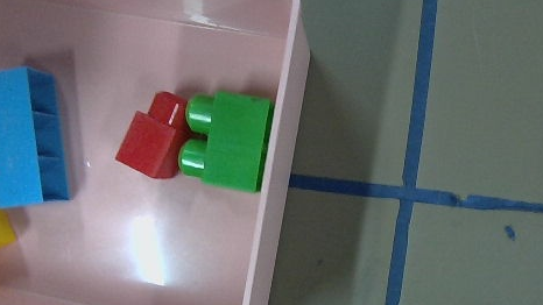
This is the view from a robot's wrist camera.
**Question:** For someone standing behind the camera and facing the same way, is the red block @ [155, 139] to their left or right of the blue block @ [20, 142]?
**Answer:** right

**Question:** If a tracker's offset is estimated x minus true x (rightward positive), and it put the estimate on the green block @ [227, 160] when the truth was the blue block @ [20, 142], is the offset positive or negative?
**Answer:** positive

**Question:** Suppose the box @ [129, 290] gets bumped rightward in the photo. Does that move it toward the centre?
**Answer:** yes

